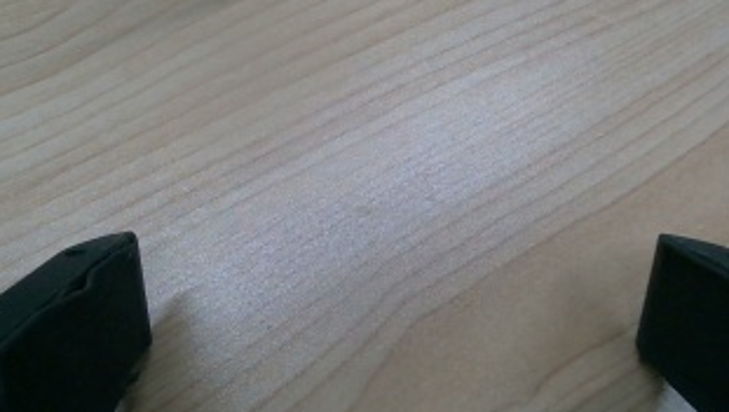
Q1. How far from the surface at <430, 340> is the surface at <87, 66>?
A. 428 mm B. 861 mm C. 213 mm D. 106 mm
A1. D. 106 mm

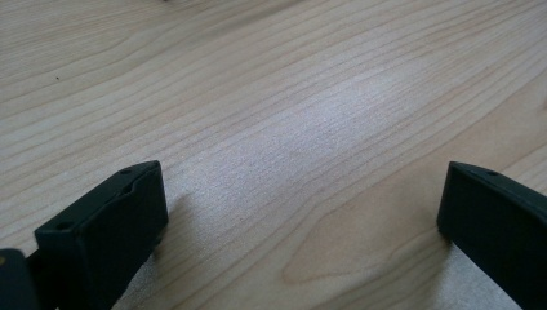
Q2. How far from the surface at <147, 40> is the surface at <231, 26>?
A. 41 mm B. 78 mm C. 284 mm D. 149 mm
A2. A. 41 mm

